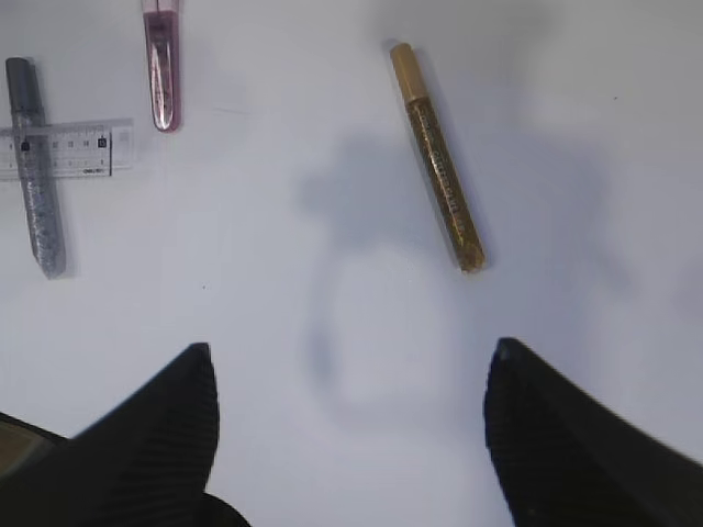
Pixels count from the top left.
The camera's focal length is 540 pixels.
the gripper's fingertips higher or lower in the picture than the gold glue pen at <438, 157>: Lower
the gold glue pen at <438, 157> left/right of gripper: Right
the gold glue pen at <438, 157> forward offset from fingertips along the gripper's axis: 18.1 cm
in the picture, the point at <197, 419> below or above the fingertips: Below
